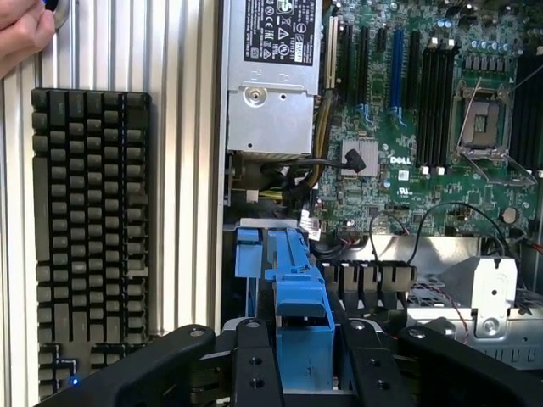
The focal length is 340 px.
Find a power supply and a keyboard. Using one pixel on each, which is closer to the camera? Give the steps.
Power supply: pixel (271, 103), depth ≈ 24.4 cm
Keyboard: pixel (88, 229), depth ≈ 37.1 cm
Compare the depths: 24.4 < 37.1
Closer to the camera: power supply
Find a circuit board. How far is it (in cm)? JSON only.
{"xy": [392, 137], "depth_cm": 40.8}
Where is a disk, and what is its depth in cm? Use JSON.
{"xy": [301, 326], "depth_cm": 11.7}
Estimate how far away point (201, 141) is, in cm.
40.4
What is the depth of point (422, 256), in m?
0.437
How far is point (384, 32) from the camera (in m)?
0.389
